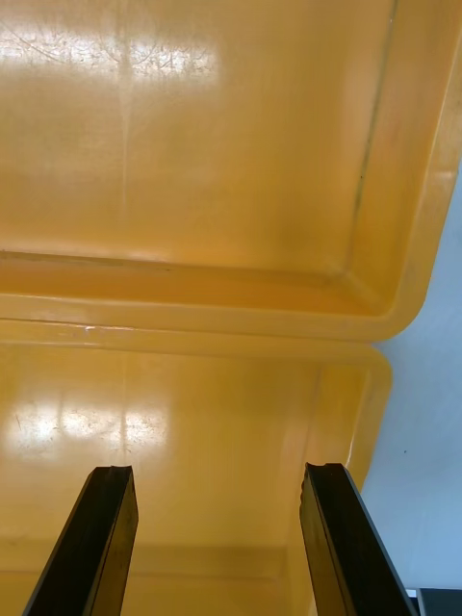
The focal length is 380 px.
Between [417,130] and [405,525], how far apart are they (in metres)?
0.34

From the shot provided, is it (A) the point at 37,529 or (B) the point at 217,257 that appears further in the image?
(A) the point at 37,529

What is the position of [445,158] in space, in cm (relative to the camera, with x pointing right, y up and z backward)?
(10.5, 6.6, -17.7)

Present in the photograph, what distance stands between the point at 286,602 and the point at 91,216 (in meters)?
0.37

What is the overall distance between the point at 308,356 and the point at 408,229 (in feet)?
0.28

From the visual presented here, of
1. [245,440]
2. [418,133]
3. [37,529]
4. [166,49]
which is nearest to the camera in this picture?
[418,133]

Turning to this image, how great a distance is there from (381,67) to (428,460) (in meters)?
0.30

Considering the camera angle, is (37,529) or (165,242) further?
(37,529)

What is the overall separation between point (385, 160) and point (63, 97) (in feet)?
0.64

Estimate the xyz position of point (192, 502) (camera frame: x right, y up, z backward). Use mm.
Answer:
(-26, -179, -329)

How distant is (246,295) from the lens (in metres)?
0.22

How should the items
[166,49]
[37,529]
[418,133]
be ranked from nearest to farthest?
1. [418,133]
2. [166,49]
3. [37,529]

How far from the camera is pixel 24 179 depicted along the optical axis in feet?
0.78

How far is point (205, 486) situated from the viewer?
1.059 ft

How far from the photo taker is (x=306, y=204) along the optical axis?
24.7 cm

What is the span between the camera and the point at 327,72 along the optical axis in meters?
0.22

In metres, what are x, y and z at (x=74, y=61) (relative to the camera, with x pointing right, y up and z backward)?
(-0.085, 0.138, -0.217)

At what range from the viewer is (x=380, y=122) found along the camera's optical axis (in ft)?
0.74

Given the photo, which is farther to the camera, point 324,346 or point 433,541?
point 433,541

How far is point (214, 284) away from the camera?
234 mm

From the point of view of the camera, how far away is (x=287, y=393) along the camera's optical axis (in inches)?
11.57

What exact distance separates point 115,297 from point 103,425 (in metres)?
0.15

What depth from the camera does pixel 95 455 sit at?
30.9cm
